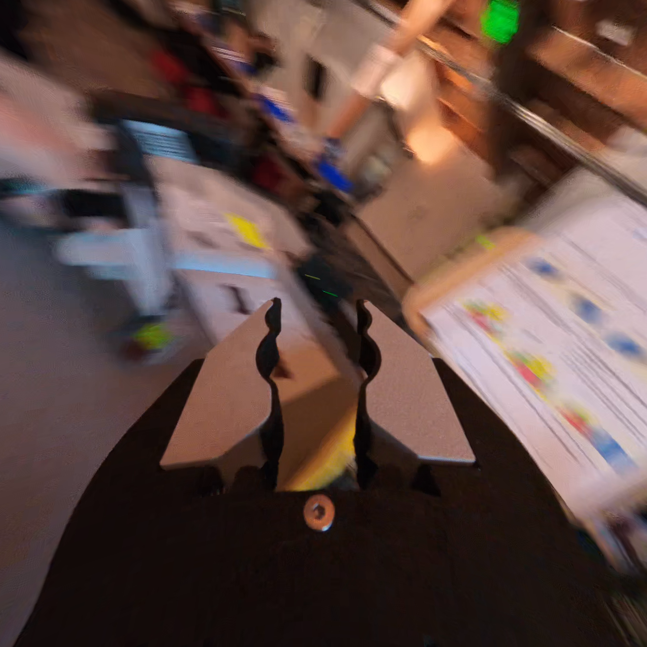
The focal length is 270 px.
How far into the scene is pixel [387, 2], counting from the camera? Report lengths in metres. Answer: 4.697 m
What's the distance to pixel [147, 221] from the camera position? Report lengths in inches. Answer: 8.3 in
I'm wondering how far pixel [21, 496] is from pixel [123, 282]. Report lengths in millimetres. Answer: 178 mm
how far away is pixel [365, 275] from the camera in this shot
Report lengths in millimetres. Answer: 4270 mm
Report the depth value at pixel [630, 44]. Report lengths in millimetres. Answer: 2631 mm
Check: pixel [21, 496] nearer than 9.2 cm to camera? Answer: No
